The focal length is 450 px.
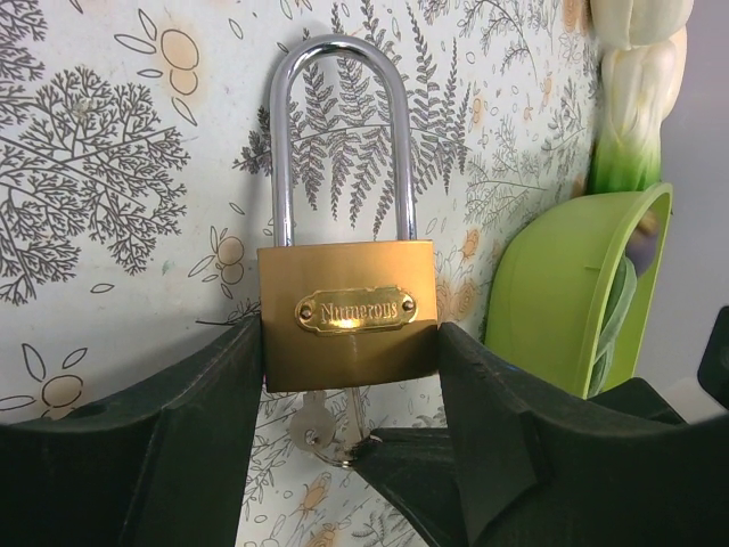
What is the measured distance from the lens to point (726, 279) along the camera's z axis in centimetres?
50.1

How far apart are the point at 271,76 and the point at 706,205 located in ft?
1.858

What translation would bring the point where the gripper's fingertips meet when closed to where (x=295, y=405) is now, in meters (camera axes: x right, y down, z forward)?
(-0.024, 0.036, 0.041)

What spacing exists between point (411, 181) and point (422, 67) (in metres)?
0.089

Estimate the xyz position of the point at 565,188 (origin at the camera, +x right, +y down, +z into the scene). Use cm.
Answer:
(20.0, -8.5, 42.2)

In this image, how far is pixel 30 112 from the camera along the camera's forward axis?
0.321ft

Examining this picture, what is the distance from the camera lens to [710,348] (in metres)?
0.177

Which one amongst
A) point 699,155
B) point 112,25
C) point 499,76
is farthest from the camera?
point 699,155

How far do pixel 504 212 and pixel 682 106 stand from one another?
0.377 m

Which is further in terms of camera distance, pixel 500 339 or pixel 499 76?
pixel 500 339

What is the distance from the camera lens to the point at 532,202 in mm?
360

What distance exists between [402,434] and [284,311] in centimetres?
6.8

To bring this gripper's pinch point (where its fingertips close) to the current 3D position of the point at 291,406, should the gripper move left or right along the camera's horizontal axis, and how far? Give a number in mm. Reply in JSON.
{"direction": "left", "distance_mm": 26}

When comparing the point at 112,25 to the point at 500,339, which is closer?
the point at 112,25

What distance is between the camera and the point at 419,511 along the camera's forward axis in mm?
163

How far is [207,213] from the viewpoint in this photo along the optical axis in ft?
0.452

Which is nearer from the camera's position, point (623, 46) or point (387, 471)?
point (387, 471)

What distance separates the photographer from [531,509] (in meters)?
0.072

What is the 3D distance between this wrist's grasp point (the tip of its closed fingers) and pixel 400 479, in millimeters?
58

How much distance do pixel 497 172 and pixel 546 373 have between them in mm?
136

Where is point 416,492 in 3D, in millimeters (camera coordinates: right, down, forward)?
(22, 78, 162)

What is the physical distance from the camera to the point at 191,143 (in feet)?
0.422

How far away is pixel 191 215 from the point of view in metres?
0.134

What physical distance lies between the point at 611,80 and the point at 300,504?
44.5 centimetres

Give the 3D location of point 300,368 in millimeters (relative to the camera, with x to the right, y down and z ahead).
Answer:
(-17, 28, 138)

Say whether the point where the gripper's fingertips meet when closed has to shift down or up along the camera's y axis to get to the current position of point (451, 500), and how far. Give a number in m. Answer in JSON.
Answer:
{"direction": "down", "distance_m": 0.064}

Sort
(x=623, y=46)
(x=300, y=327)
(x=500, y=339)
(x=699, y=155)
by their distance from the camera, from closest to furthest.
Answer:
(x=300, y=327), (x=500, y=339), (x=623, y=46), (x=699, y=155)
